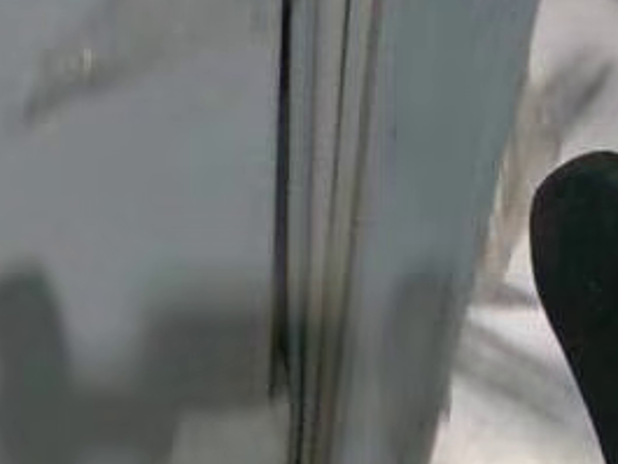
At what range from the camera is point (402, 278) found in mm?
190

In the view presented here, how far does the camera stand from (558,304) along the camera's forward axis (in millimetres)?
104

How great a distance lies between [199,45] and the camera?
139 millimetres

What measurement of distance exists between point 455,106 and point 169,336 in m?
0.077

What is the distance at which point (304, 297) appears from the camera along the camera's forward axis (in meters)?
0.193

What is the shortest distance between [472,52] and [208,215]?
0.183 ft

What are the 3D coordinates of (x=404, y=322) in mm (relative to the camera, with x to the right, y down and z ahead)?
(19, 18, 201)

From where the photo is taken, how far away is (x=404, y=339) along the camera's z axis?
205 millimetres

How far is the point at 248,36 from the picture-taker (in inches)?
5.42

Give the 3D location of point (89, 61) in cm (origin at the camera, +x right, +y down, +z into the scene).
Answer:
(-3.3, -2.6, 13.9)

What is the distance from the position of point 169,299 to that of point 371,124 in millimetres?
57

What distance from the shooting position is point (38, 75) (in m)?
0.140

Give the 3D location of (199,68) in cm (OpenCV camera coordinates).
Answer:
(-1.7, -2.5, 14.3)

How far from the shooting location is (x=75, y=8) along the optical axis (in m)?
0.132

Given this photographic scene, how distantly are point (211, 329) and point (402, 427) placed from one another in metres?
0.060

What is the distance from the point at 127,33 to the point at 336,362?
0.095 meters

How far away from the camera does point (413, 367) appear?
0.214 m

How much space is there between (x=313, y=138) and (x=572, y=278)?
0.070 metres
